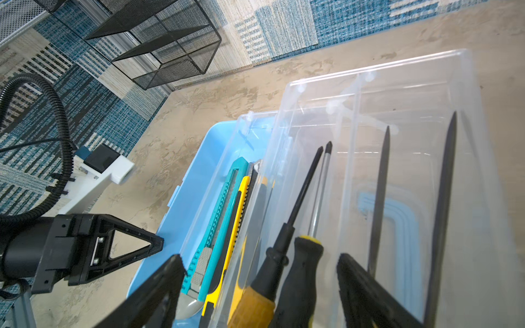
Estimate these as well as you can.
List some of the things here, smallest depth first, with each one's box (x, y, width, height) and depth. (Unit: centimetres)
- yellow utility knife: [199, 176, 51, 152]; 18.4 cm
- teal utility knife: [181, 157, 68, 145]; 21.0 cm
- blue plastic box: [128, 112, 149, 184]; 27.8 cm

